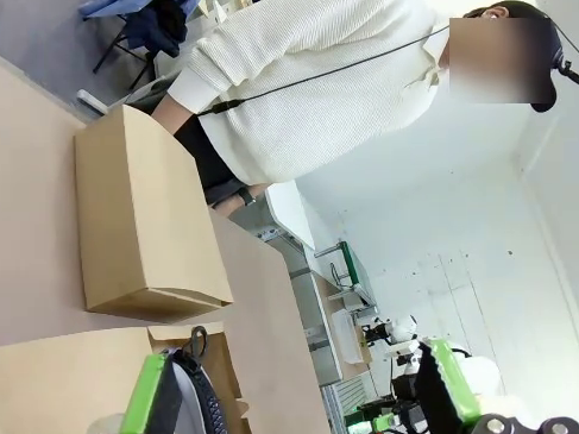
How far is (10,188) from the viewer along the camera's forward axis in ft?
1.242

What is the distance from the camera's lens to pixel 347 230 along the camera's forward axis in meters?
3.871

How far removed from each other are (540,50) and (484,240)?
2.990m

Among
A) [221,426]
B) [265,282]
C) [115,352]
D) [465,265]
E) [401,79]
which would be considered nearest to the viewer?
[115,352]

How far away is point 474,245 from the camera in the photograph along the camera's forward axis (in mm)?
3447

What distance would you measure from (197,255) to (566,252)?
3.453m

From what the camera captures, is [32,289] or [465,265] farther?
[465,265]

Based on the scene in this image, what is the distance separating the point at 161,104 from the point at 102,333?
0.602 meters

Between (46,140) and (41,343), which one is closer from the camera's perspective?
(41,343)

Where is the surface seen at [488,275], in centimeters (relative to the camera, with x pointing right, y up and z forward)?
(166.3, -46.5, 333.0)

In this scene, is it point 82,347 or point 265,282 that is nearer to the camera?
point 82,347

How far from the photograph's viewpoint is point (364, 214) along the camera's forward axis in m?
3.855

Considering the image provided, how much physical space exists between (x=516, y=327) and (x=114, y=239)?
3.482 m

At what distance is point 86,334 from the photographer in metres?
0.312

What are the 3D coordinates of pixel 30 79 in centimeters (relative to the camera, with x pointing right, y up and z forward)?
(-107.8, 59.9, 152.5)

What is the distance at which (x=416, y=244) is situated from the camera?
3.622 meters

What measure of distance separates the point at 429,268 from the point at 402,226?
443 millimetres

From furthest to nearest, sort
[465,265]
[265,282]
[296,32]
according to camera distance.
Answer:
[465,265] > [265,282] > [296,32]

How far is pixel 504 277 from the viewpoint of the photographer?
10.752ft

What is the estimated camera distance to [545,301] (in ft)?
10.149

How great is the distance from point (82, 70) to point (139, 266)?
6.324 feet

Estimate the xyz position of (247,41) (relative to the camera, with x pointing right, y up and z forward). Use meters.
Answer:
(-0.075, 0.326, 0.752)

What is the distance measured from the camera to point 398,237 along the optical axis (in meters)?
3.691
